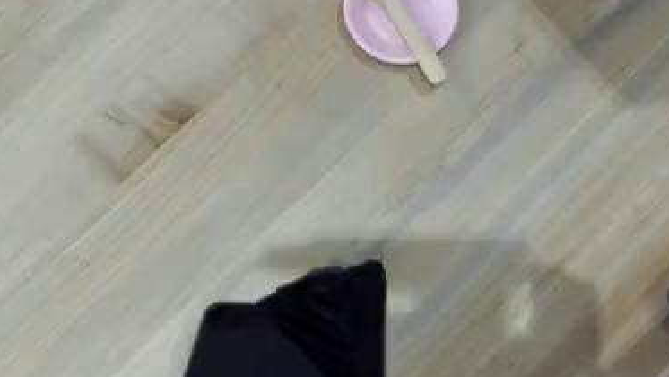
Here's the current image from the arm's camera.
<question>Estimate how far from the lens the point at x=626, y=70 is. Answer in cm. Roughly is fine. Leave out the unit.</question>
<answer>46</answer>
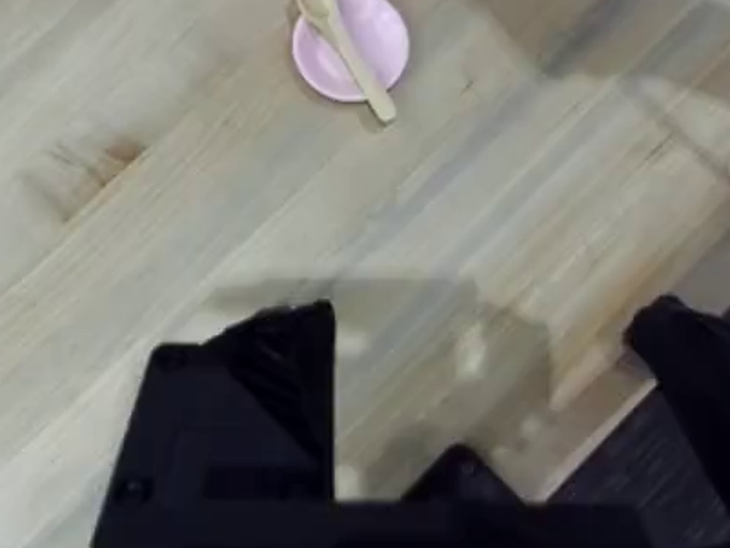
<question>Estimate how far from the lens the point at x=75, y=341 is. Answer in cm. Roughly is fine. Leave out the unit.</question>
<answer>43</answer>
